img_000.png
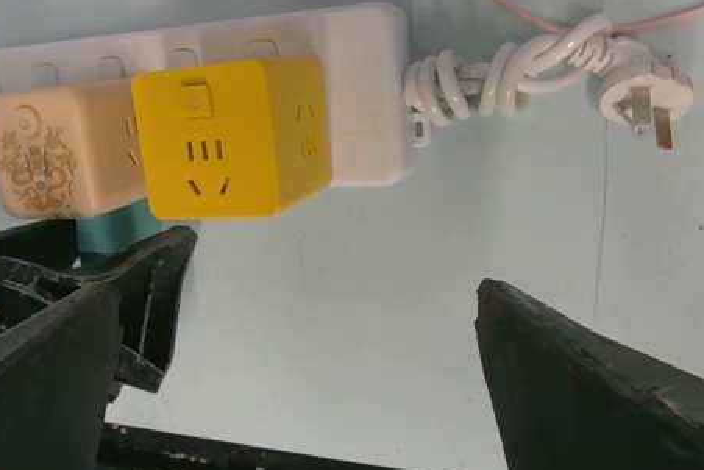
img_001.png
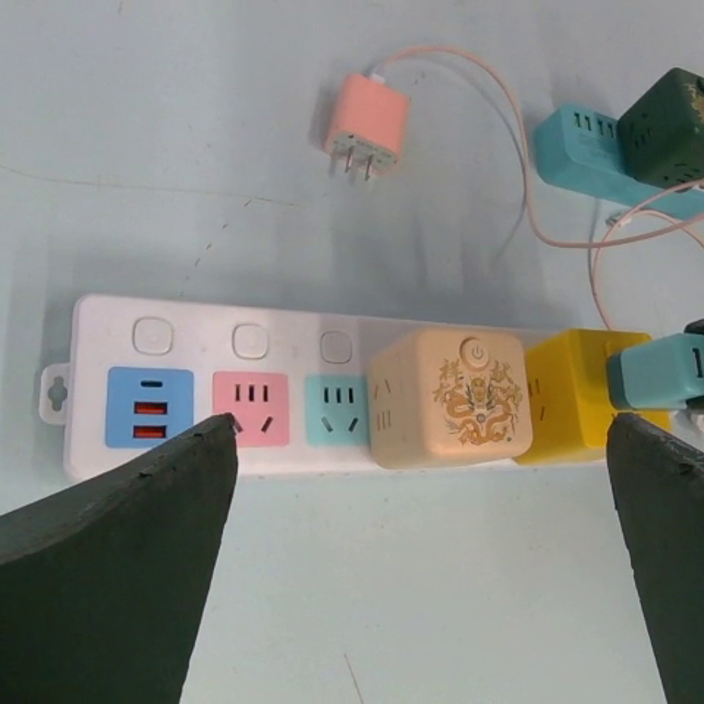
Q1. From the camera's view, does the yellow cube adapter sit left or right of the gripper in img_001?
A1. right

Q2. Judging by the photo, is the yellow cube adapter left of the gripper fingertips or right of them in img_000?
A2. left

